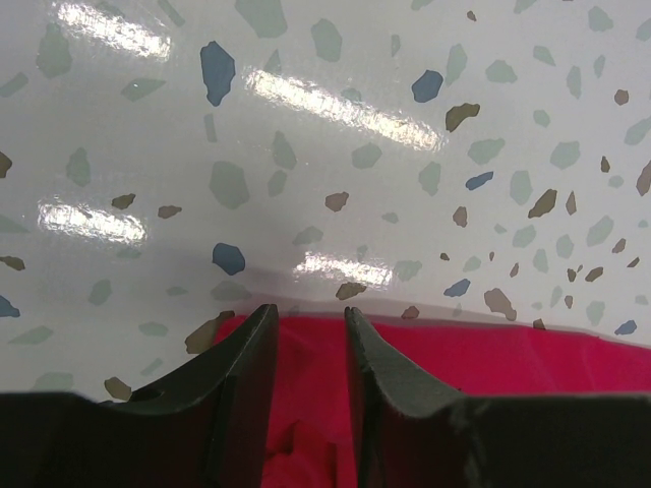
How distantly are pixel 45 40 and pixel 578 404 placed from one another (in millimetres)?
170

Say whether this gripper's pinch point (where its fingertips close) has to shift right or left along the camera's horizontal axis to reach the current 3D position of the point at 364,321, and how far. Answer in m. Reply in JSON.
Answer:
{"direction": "right", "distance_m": 0.018}

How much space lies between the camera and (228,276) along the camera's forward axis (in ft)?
0.56

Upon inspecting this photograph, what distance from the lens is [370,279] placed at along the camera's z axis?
194 millimetres

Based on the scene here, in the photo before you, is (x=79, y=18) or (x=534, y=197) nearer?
(x=79, y=18)

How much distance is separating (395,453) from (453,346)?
6.12 inches

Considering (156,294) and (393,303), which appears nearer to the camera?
(156,294)

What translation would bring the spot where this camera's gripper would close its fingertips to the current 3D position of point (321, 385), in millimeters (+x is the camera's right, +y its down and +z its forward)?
(4, 36, 25)

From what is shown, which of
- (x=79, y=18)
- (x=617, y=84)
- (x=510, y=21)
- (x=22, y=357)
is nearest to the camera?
(x=79, y=18)

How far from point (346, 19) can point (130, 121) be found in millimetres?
91

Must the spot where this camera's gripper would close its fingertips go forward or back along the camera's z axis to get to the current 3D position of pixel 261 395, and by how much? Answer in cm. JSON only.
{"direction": "back", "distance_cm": 3.9}

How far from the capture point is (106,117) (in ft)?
0.46

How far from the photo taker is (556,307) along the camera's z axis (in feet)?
0.79

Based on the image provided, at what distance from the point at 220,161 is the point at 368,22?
81 mm

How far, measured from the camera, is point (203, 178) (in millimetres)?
156

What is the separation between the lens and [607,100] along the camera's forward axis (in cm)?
20.5

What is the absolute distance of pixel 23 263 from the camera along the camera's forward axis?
146mm

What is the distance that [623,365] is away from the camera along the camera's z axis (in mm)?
257

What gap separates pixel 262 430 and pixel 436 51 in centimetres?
16.2

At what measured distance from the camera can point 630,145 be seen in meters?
0.22

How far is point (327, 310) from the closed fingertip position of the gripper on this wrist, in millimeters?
44

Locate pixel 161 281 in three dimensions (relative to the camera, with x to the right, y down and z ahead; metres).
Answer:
(-0.071, 0.014, 0.163)

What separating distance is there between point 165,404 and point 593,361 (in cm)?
26.4

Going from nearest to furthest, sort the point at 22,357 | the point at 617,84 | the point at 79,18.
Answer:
the point at 79,18
the point at 22,357
the point at 617,84

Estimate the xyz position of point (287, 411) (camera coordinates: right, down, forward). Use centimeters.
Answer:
(-2.0, 7.5, 18.1)

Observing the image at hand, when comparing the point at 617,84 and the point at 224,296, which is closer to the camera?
the point at 224,296

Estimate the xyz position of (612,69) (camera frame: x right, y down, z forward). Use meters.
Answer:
(0.143, -0.091, 0.200)
